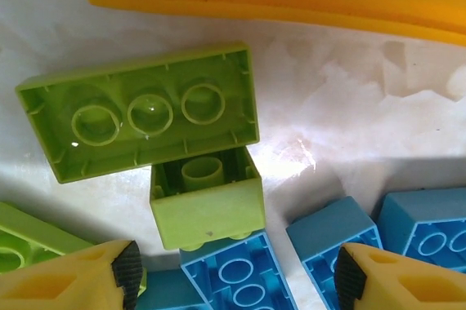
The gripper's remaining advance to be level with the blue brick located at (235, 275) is 0.7 in.
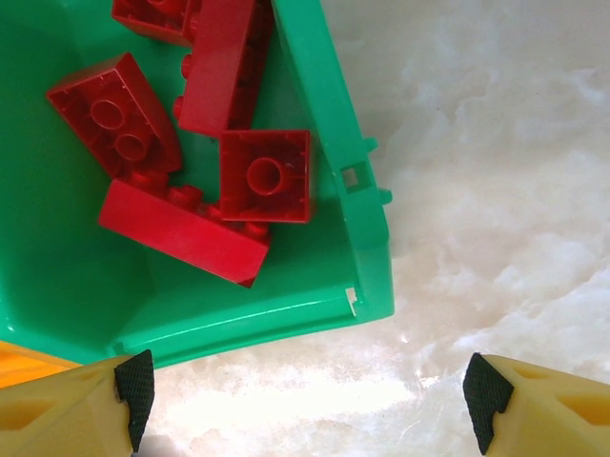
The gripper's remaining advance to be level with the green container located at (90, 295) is 1.9 in.
